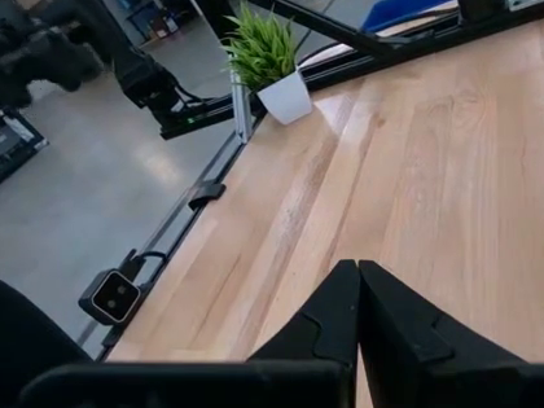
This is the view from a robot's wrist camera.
the point at (223, 101) depth (from camera) (centimeters): 84.5
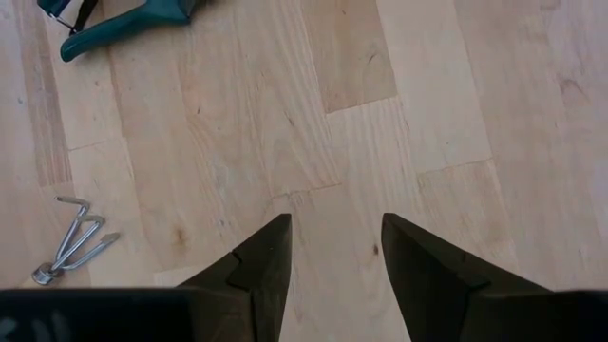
the point at (381, 174) depth (from camera) (centimeters): 19.5
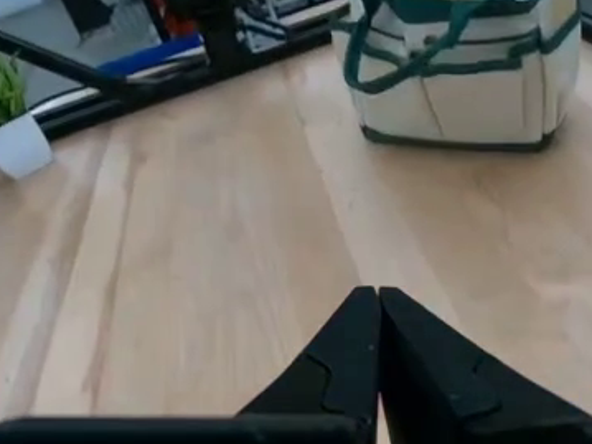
the point at (573, 274) depth (from camera) (centimeters): 31.3
